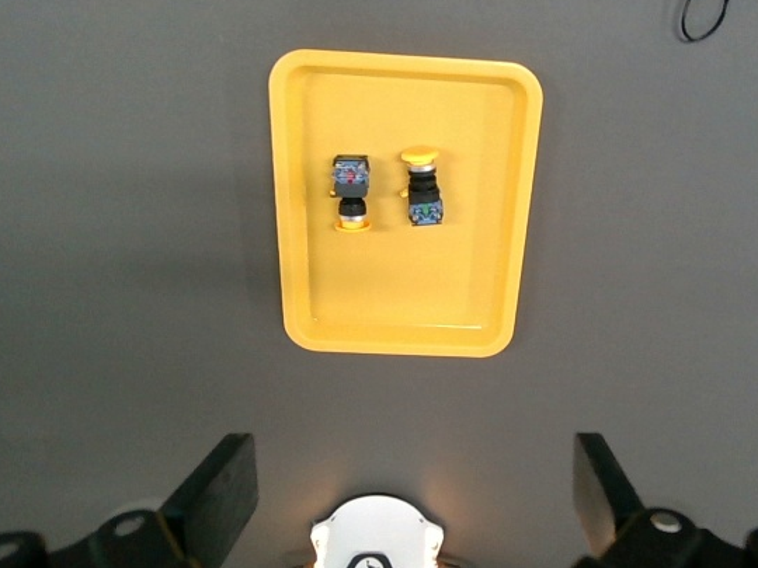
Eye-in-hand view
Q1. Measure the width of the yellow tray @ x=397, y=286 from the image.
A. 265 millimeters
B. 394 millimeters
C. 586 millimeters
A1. A.

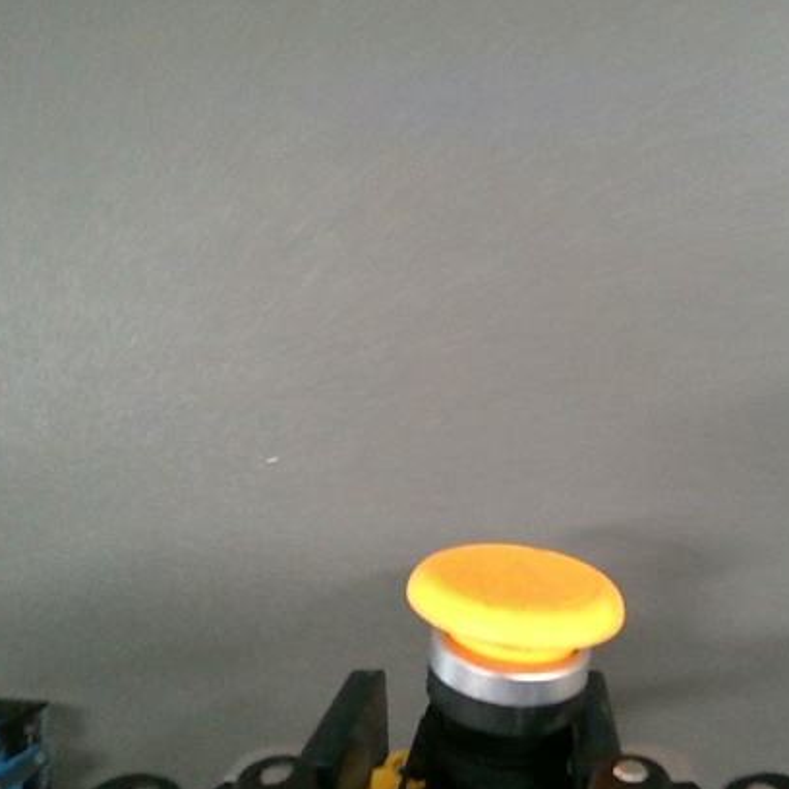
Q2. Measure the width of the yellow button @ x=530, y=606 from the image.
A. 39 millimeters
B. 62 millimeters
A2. A.

